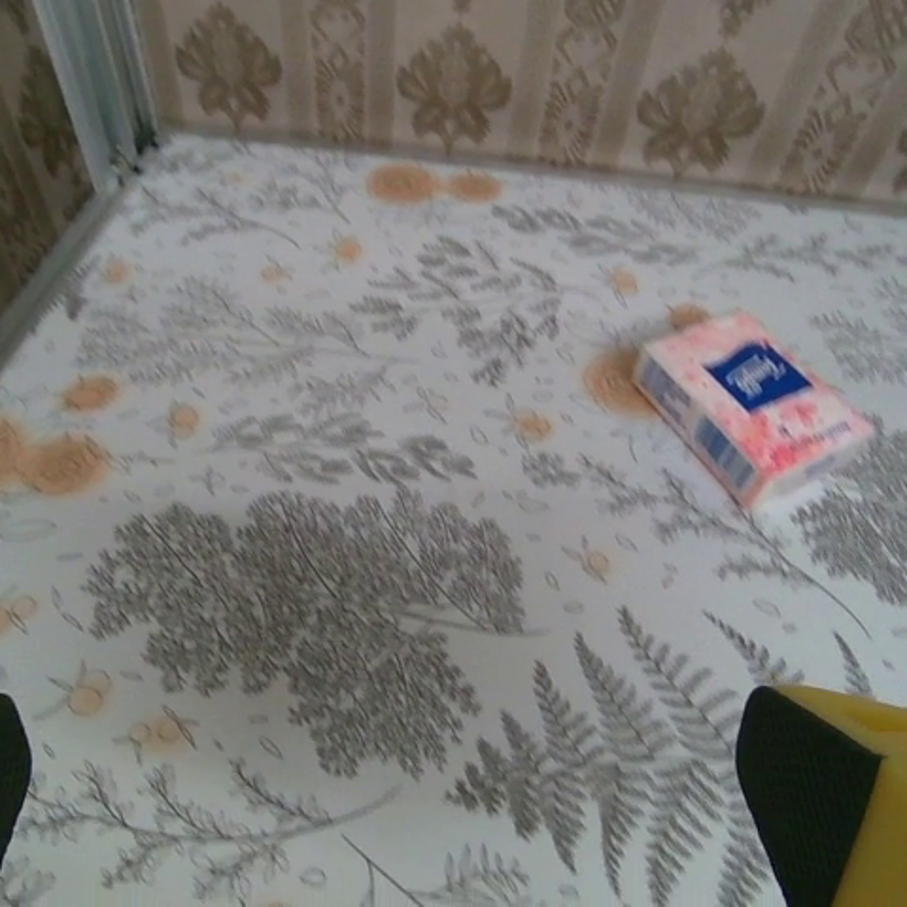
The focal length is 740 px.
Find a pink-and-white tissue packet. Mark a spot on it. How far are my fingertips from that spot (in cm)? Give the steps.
Where the fingertips would meet: at (379, 724), depth ≈ 9.4 cm
Pink-and-white tissue packet: at (764, 424), depth ≈ 27.2 cm
Forward = object depth - fingertip depth = 27.2 - 9.4 = 17.8 cm
Right of the fingertips ≈ 14.6 cm
Down from the fingertips ≈ -4.6 cm
Total distance = sqrt(forward^2 + right^2 + down^2) = sqrt(17.8^2 + 14.6^2 + (-4.6)^2) = 23.5 cm
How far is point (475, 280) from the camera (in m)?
0.36
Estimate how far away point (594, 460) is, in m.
0.30
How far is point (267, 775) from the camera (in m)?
0.23
